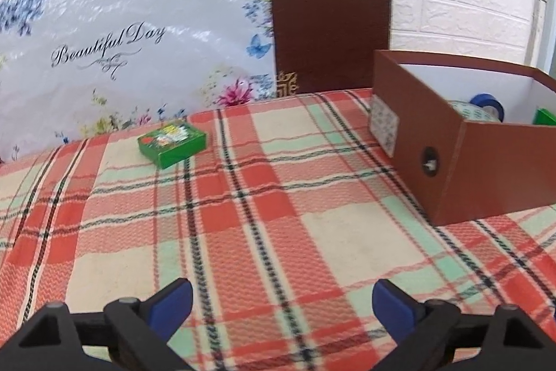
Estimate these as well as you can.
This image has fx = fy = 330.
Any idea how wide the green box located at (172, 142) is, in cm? Roughly 7.0 centimetres.
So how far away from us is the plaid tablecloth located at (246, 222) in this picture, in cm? 27.7 centimetres or so.
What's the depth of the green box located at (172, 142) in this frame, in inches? 13.8 inches.
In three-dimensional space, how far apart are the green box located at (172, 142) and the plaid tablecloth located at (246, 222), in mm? Somewhere around 143 millimetres.
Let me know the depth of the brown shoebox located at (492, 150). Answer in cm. 22.1 centimetres, roughly.
